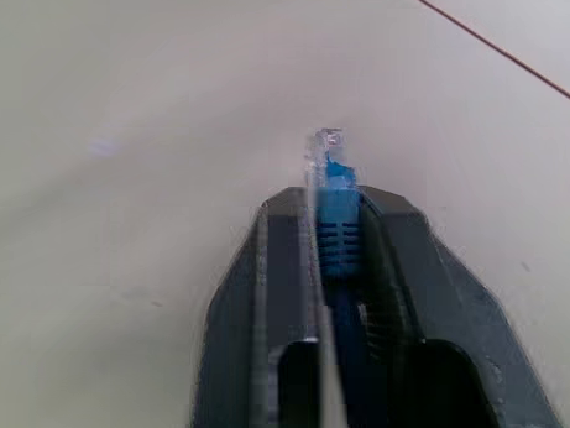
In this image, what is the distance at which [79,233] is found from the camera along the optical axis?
109 mm

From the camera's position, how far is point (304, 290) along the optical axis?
6.6 cm

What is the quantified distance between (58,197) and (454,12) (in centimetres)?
12.9

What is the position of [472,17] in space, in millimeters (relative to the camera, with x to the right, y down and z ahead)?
(59, -62, 152)

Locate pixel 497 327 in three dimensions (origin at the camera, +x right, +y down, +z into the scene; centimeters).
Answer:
(2.8, 1.5, 6.6)

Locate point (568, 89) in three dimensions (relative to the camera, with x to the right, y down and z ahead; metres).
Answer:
(0.081, -0.036, 0.140)

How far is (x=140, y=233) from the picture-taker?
0.355 ft

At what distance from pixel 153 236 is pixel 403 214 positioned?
5.6cm

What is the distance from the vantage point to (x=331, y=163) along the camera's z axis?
0.096 meters

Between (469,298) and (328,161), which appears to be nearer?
(469,298)

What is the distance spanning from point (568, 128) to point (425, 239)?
0.277 ft

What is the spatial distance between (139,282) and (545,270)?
0.086m

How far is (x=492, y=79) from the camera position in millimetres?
140

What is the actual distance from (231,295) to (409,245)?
2.7cm

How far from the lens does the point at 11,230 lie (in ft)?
0.357

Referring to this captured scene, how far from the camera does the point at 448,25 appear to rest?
5.90 inches

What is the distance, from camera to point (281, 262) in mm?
69

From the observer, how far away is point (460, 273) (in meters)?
0.071

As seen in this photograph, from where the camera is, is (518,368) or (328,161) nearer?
(518,368)
